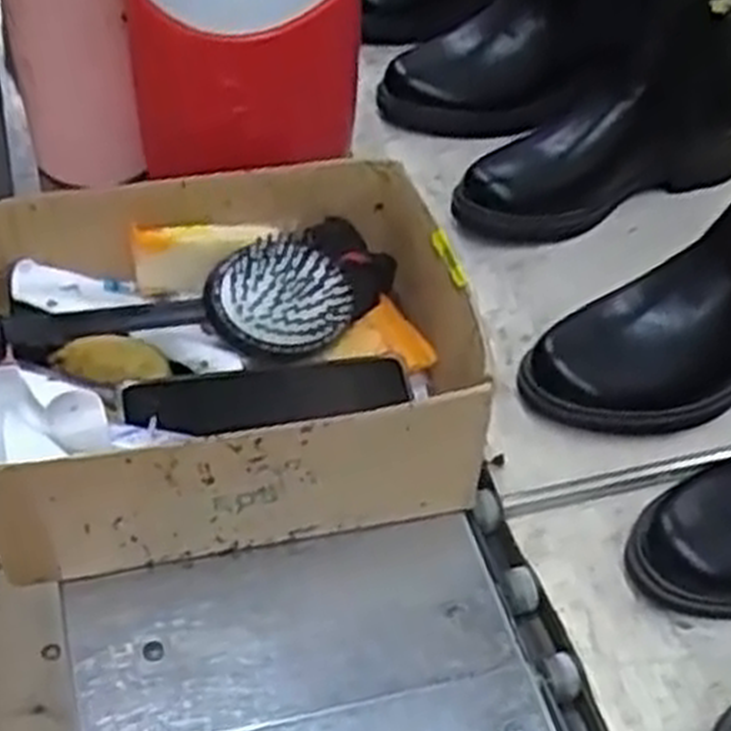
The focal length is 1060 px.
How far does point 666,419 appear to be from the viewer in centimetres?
68.7

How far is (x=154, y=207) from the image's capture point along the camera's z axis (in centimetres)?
62.7

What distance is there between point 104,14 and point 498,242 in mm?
312

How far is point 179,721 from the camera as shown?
1.688 ft

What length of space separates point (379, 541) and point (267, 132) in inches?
9.90

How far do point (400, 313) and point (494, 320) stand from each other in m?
0.116

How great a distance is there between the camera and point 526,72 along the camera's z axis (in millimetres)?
888

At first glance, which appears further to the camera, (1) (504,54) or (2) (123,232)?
(1) (504,54)

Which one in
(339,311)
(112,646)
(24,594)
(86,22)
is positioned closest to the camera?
(112,646)

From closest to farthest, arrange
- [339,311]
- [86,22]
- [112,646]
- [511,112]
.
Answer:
[112,646], [339,311], [86,22], [511,112]

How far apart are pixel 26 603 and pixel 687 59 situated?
102.4 cm

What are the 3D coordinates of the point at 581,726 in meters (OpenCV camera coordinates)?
(0.117, 0.195, 0.566)

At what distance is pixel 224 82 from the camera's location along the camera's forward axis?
644 millimetres

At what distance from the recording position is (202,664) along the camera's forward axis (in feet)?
1.766

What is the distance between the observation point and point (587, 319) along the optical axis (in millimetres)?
698

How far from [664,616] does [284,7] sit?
40.3cm

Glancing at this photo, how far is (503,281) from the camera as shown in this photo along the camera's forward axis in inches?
30.81

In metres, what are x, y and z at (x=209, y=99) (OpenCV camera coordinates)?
(-0.096, -0.160, 0.662)

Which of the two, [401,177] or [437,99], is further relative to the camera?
[437,99]

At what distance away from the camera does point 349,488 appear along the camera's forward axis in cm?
55.9

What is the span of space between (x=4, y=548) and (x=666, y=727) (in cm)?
35.7

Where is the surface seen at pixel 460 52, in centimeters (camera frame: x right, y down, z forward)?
(7.5, -25.0, 89.6)
